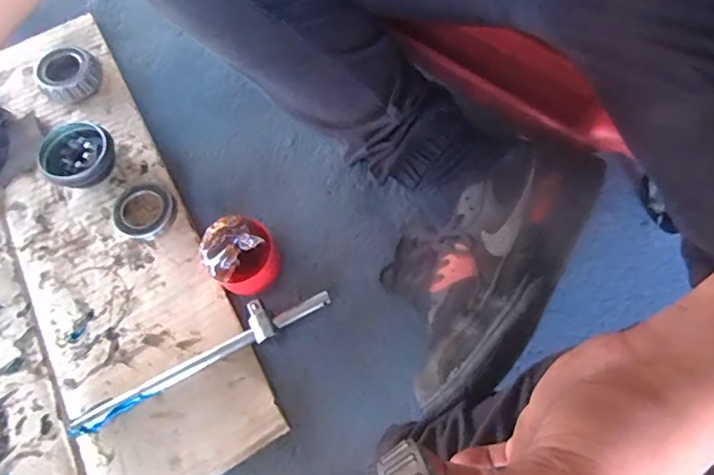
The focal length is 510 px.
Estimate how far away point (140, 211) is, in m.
0.51
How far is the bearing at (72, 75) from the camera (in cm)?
59.1
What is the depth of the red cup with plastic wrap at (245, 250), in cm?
47.8
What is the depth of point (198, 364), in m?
0.45
